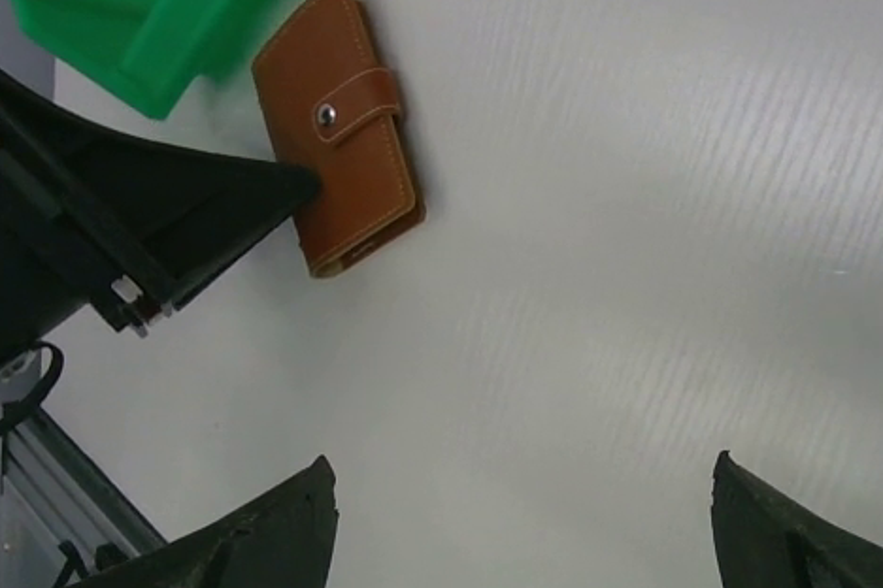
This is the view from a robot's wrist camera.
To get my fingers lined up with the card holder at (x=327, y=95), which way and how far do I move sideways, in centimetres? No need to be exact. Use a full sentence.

Centering the tool tip on the card holder at (x=327, y=95) calls for a sideways translation of 9 cm to the left.

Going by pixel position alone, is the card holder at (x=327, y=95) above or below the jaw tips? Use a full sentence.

The card holder at (x=327, y=95) appears above the jaw tips in the photo.

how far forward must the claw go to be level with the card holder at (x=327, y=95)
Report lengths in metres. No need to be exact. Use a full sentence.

Looking down the gripper's axis, the fingertips are behind the card holder at (x=327, y=95) by 0.21 m.

